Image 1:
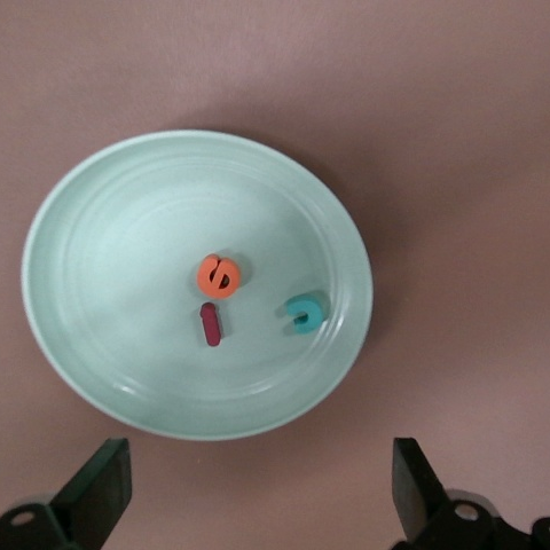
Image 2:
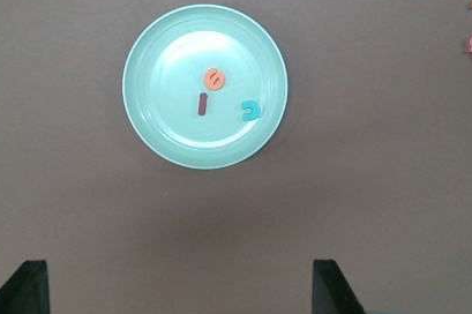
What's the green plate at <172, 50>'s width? Looks like 19.7 cm.
